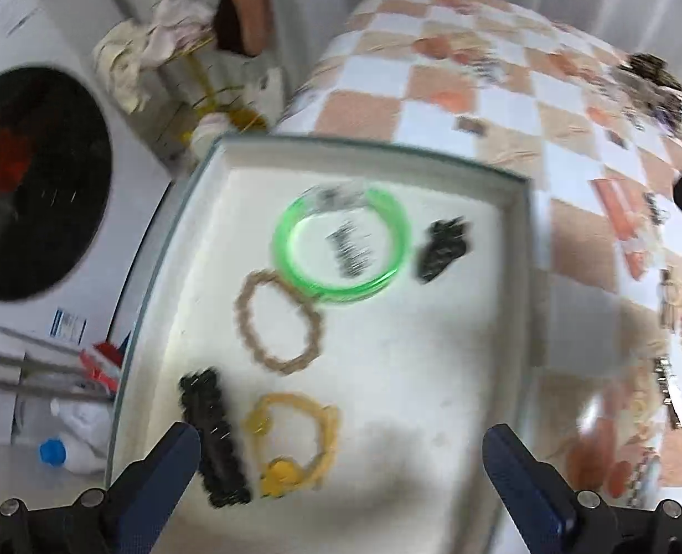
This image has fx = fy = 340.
[request] Of point (x=109, y=342) and point (x=98, y=133), which one is farther from the camera?
[reply] point (x=109, y=342)
[request] Please estimate how far point (x=109, y=342) lies from point (x=331, y=541).
[reply] 91.0 centimeters
[request] What's the camera's distance to point (x=168, y=189)?
[reply] 97.7 centimeters
[request] Point (x=339, y=118) from point (x=436, y=389), distance?
[reply] 21.4 centimeters
[request] Compare the depth of point (x=339, y=118) and point (x=436, y=389); which is closer to the camera?
[reply] point (x=436, y=389)
[request] Camera-to-point (x=574, y=430) range?
[reply] 15.7 centimeters
